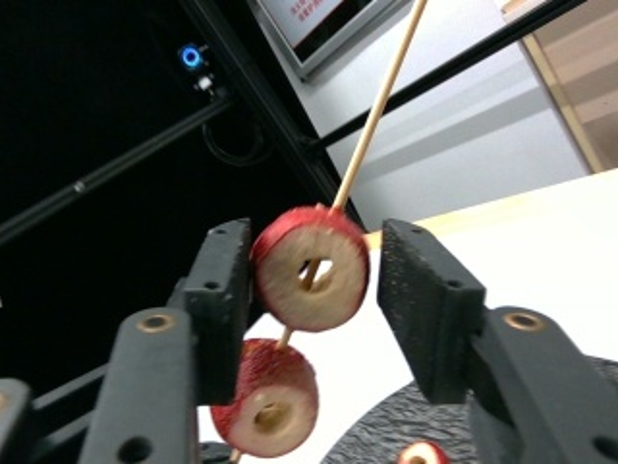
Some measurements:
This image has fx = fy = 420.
Edge to edge, the cut red fruit located at [309, 236] spans 1.0 inches.
Of the round black textured plate and the cut red fruit located at [309, 236], the lower depth value goes to the cut red fruit.
